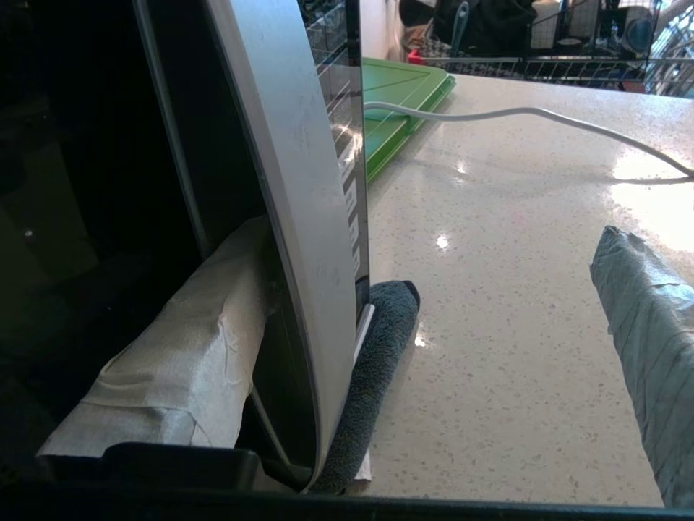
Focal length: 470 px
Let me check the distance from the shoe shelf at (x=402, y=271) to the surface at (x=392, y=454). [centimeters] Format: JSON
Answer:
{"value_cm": null}
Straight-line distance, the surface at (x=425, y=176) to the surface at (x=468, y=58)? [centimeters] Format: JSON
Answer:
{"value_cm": 81.8}
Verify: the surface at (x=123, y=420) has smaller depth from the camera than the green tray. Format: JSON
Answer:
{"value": true}
